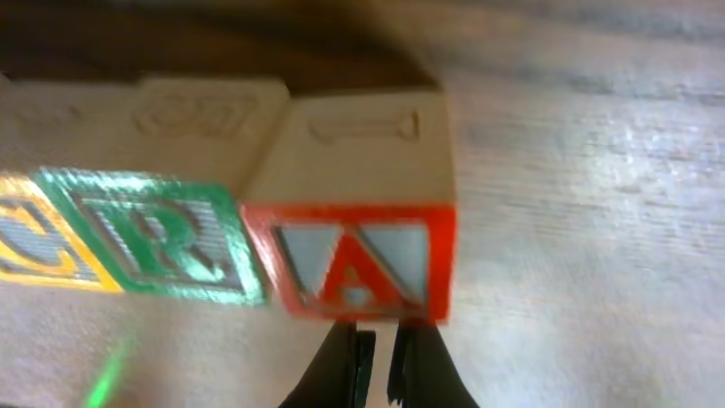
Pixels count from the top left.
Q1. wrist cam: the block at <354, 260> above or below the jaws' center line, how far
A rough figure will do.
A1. Up by 0.04m.

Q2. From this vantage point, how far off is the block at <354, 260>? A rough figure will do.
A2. 0.06m.

